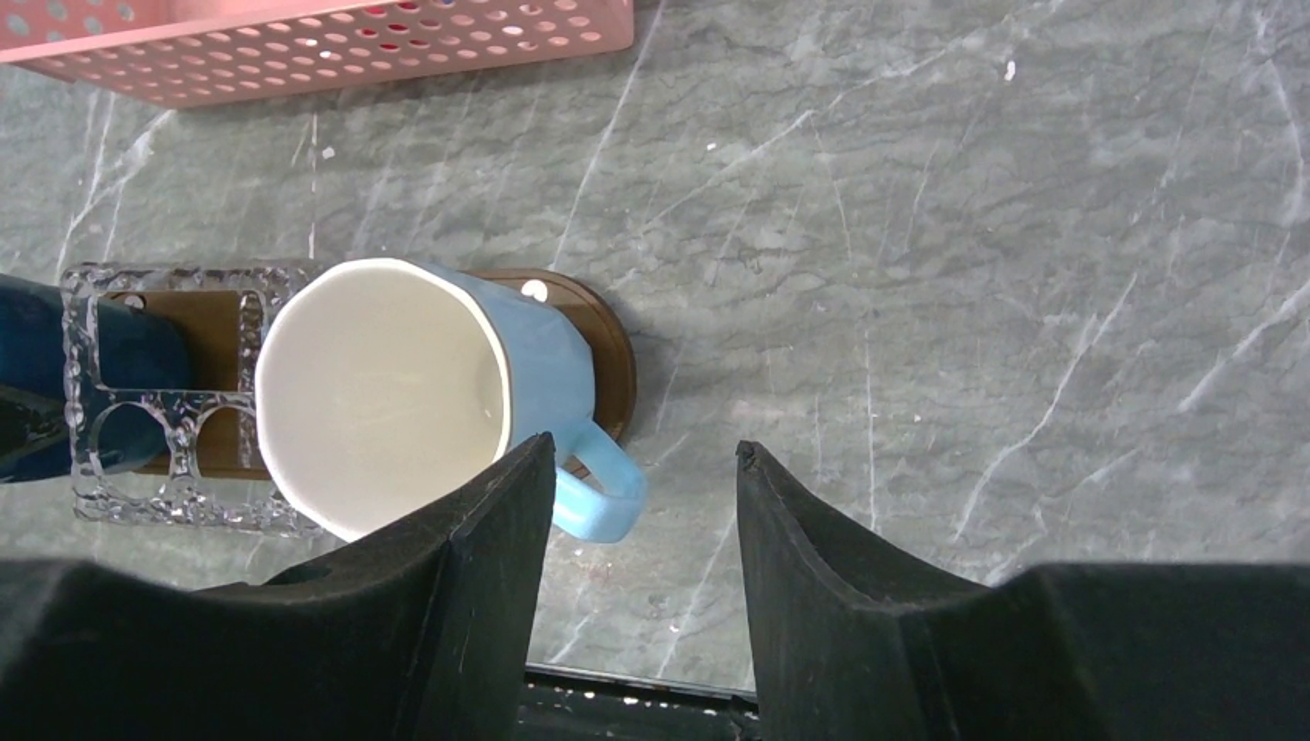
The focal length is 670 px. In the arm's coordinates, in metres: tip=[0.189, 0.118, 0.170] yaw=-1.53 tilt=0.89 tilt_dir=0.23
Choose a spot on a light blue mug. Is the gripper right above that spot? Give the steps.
Light blue mug: at (420, 366)
Where the gripper would land: (741, 407)
Gap right in the picture: about -0.109 m
Gap up in the picture: about 0.019 m
Picture right, in the arm's axes = (cos(yaw), sin(yaw)) = (cos(-1.53), sin(-1.53)) = (0.041, -0.999)
Picture up, in the arm's axes = (-sin(yaw), cos(yaw)) = (0.999, 0.041)
Move = gap right * picture right + gap up * picture up = -0.109 * (0.041, -0.999) + 0.019 * (0.999, 0.041) = (0.015, 0.110) m
Target = tip + move = (0.189, 0.118) + (0.015, 0.110) = (0.204, 0.228) m
Distance to move = sqrt(0.015^2 + 0.110^2) = 0.111 m
Lined up (within 0.02 m)? 0.111 >= 0.02, so no
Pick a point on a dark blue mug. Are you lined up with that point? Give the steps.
Dark blue mug: at (34, 386)
Where the gripper would land: (741, 407)
Gap right in the picture: about -0.256 m
Gap up in the picture: about 0.012 m
Picture right, in the arm's axes = (cos(yaw), sin(yaw)) = (cos(-1.53), sin(-1.53)) = (0.041, -0.999)
Picture up, in the arm's axes = (-sin(yaw), cos(yaw)) = (0.999, 0.041)
Move = gap right * picture right + gap up * picture up = -0.256 * (0.041, -0.999) + 0.012 * (0.999, 0.041) = (0.001, 0.256) m
Target = tip + move = (0.189, 0.118) + (0.001, 0.256) = (0.190, 0.374) m
Distance to move = sqrt(0.001^2 + 0.256^2) = 0.256 m
Lined up (within 0.02 m)? 0.256 >= 0.02, so no
